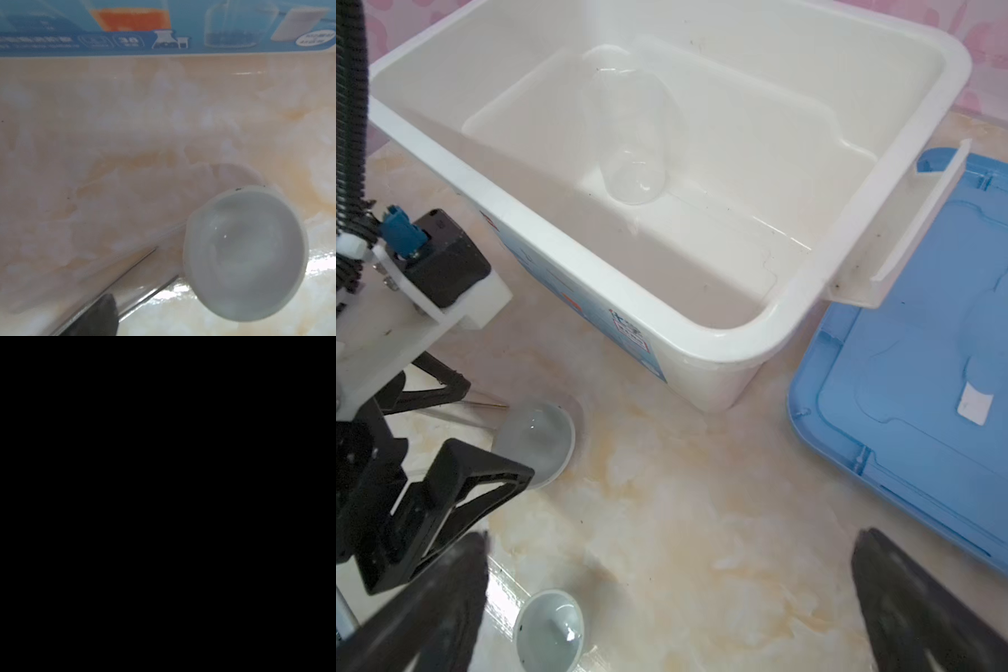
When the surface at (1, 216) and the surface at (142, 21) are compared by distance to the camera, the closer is the surface at (142, 21).
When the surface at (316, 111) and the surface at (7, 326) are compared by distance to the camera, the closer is the surface at (316, 111).
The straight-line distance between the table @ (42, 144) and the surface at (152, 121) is six centimetres.
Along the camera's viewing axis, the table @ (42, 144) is fifteen centimetres out.
